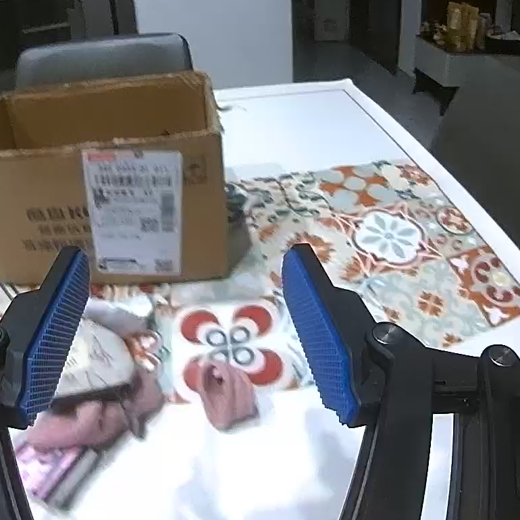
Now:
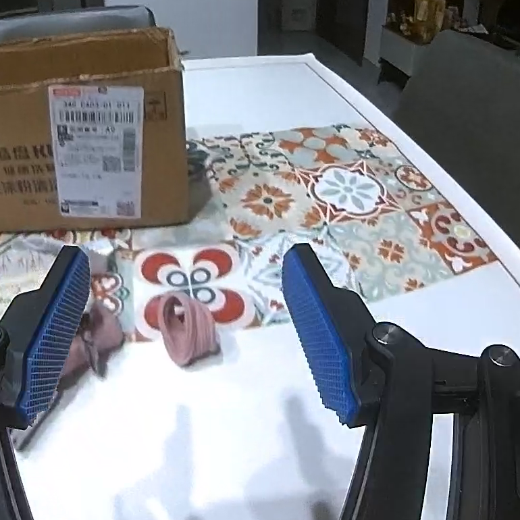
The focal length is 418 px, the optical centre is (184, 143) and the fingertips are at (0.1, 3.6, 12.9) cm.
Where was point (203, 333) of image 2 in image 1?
[242, 396]
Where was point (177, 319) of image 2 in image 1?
[216, 382]
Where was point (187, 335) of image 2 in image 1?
[226, 398]
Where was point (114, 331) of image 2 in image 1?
[153, 394]
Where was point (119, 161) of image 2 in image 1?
[157, 223]
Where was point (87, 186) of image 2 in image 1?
[125, 245]
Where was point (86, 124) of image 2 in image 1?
[123, 187]
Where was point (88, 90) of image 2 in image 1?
[123, 155]
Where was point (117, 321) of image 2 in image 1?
[157, 383]
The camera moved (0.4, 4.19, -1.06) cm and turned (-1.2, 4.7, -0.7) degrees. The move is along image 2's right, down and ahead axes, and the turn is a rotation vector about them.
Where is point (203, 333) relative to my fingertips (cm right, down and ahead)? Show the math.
In image 1: (242, 396)
Lens distortion: too large to triangulate
Estimated depth ≈ 25.2 cm
Right of the camera ≈ 1.3 cm
Down from the camera ≈ 12.4 cm
From the fingertips = (right, down, depth) - fingertips = (1.3, 12.4, 25.2) - (0.1, 3.6, 12.9) = (1.2, 8.8, 12.3) cm
Between the fingers? no
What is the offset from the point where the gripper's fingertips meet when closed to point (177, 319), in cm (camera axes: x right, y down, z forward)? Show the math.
In image 1: (216, 382)
Lens distortion: too large to triangulate
Estimated depth ≈ 28.8 cm
Right of the camera ≈ -0.5 cm
Down from the camera ≈ 13.0 cm
From the fingertips = (right, down, depth) - fingertips = (-0.5, 13.0, 28.8) - (0.1, 3.6, 12.9) = (-0.6, 9.4, 15.9) cm
Between the fingers? no
